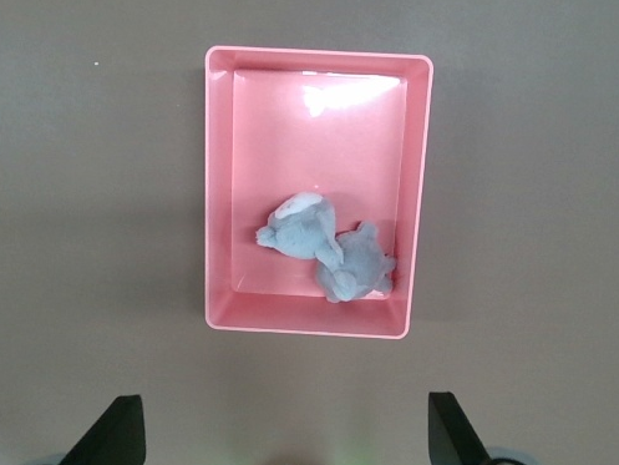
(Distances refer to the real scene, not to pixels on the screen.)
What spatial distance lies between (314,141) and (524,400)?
1.572 feet

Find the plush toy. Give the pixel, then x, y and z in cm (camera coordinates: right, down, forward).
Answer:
[329, 247], at (2.4, 1.7, 57.1)

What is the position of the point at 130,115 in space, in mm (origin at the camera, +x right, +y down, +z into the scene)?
(-232, -152, 625)

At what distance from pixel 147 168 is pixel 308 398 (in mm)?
395

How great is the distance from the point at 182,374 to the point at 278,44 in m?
0.478

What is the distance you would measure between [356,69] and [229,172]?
206 millimetres

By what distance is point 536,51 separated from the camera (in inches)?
22.97

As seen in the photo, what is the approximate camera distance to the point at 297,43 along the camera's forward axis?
0.595m

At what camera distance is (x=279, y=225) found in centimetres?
56.5

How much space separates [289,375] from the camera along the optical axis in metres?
0.701

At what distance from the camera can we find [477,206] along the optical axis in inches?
24.86

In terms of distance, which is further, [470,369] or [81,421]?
[81,421]

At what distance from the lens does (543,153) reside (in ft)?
2.005

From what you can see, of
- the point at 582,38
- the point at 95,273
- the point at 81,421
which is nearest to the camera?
the point at 582,38

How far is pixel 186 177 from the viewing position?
641mm

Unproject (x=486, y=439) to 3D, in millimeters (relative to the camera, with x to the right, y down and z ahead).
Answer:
(262, 307, 710)

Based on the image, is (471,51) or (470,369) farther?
(470,369)

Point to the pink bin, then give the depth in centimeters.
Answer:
(316, 57), 52.8 centimeters

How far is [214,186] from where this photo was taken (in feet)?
1.859
